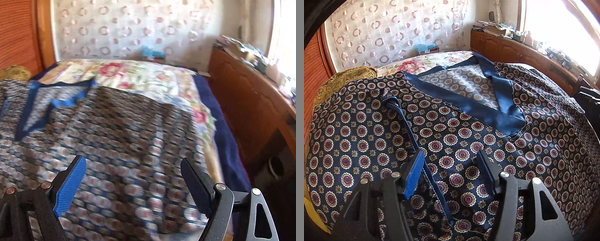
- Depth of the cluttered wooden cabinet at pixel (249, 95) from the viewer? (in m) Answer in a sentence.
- From the lens, the cluttered wooden cabinet at pixel (249, 95) is about 0.99 metres away.
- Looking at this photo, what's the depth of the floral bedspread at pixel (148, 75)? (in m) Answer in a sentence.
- Seen from the camera, the floral bedspread at pixel (148, 75) lies at a depth of 1.05 metres.
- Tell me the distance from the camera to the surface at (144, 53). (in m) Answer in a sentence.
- The surface at (144, 53) is at a depth of 1.71 metres.
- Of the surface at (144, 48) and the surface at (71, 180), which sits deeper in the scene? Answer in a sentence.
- Out of the surface at (144, 48) and the surface at (71, 180), the one further from the camera is the surface at (144, 48).
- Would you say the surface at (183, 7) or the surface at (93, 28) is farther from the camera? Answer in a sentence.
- Looking at the surface at (183, 7) and the surface at (93, 28), the one further back is the surface at (93, 28).
